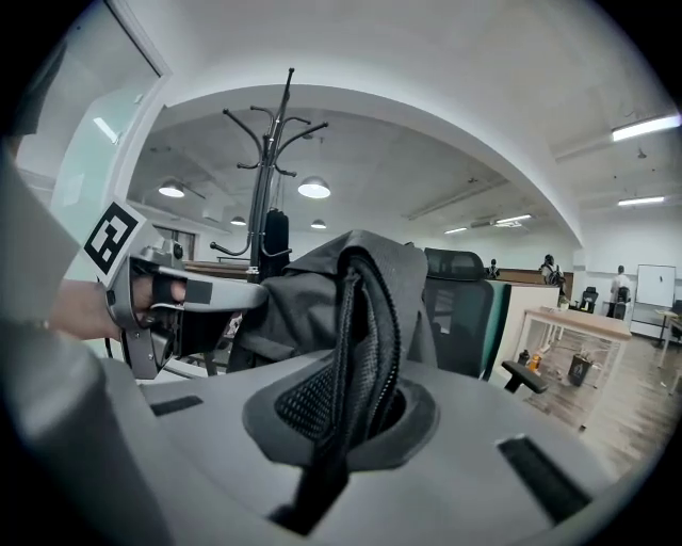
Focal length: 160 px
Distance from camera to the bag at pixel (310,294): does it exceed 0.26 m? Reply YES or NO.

NO

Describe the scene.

A fisheye view shows an office-like room with a dark bag in front, a coat stand behind it and an office chair nearby. On the left, a hand holds a gripper device with a square tag. Desks, a whiteboard and ceiling lights are visible in the background.

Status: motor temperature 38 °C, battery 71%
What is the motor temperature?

The motor temperature is 38 °C.

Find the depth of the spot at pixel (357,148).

around 2.70 m

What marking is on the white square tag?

A black and white fiducial pattern

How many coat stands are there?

There is one coat stand.

